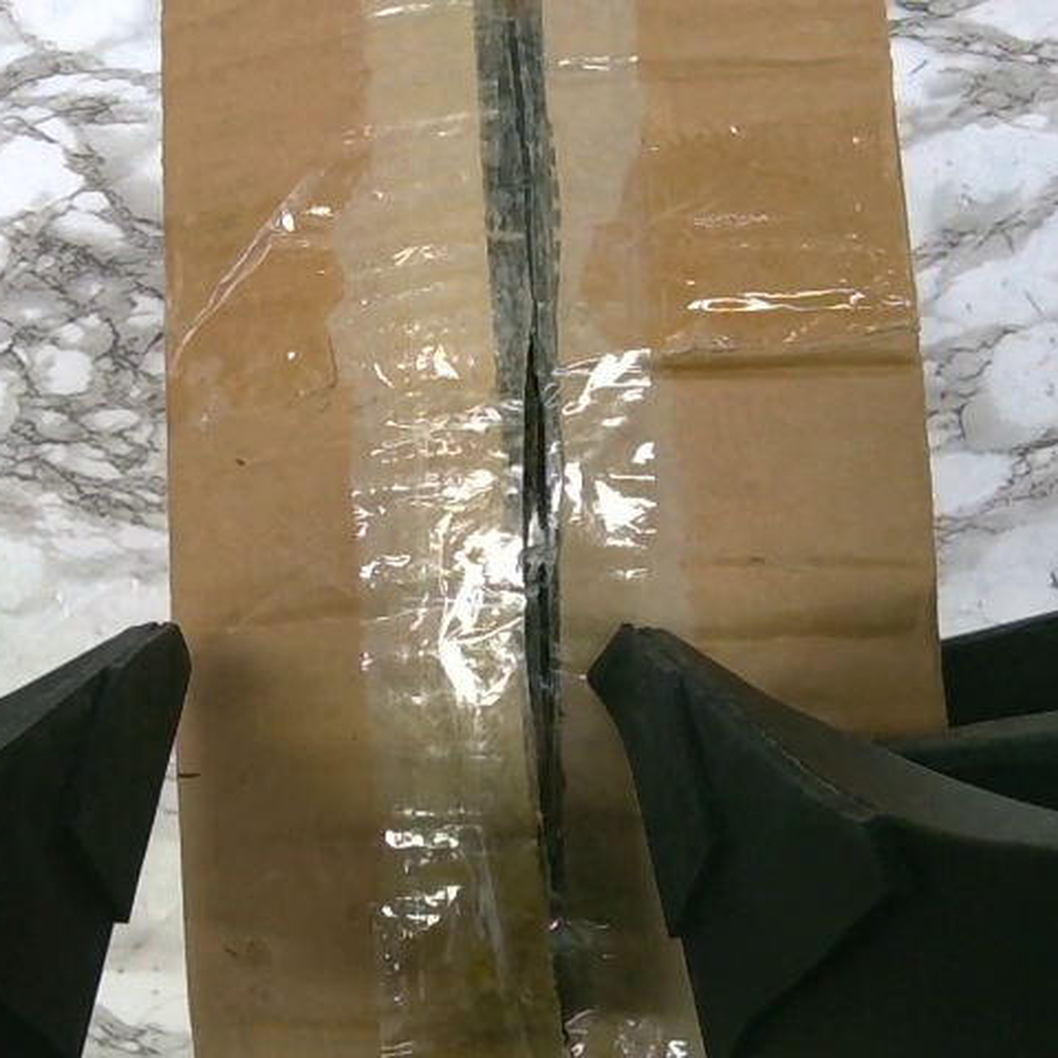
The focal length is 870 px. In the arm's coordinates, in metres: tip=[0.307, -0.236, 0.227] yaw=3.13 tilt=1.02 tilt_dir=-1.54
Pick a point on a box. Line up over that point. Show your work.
Box: at (278, 441)
Where the gripper would land: (398, 649)
Error right in the picture: about -0.022 m
Error up in the picture: about 0.039 m
Picture right, in the arm's axes = (cos(yaw), sin(yaw)) = (cos(3.13), sin(3.13)) = (-1.000, 0.012)
Picture up, in the arm's axes = (-sin(yaw), cos(yaw)) = (-0.012, -1.000)
Move = error right * picture right + error up * picture up = -0.022 * (-1.000, 0.012) + 0.039 * (-0.012, -1.000) = (0.022, -0.039) m
Target = tip + move = (0.307, -0.236) + (0.022, -0.039) = (0.329, -0.275) m
Distance to move = sqrt(0.022^2 + (-0.039)^2) = 0.045 m
Lined up before moving (within 0.02 m)? 0.045 >= 0.02, so no
